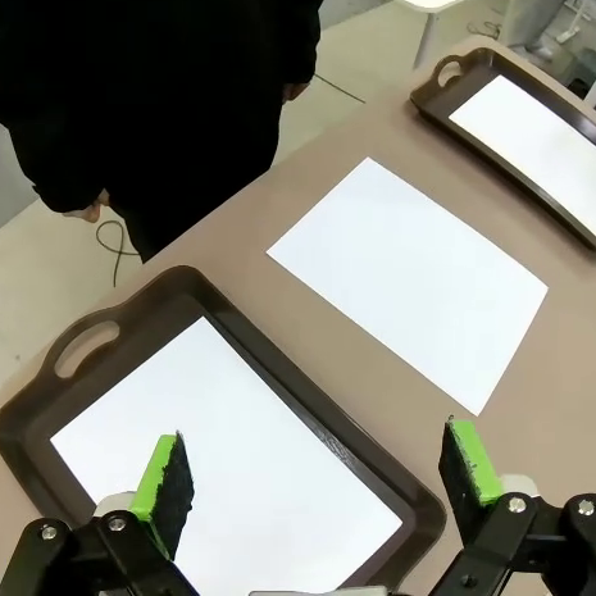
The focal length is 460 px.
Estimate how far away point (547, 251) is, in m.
0.57
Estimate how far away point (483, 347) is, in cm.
50.3
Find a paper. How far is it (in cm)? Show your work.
Location: (395, 262)
Edge pixels: (320, 203), (513, 352)
Apparent size = √((513 − 320)² + (352 − 203)²) = 244 px
Actual size ≈ 29.9 cm
Depth = focal length × actual size ÷ apparent size = 460 × 29.9 ÷ 244 = 56.4 cm
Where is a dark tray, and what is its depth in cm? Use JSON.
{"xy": [460, 76], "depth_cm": 70.7}
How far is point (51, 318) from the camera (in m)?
1.42
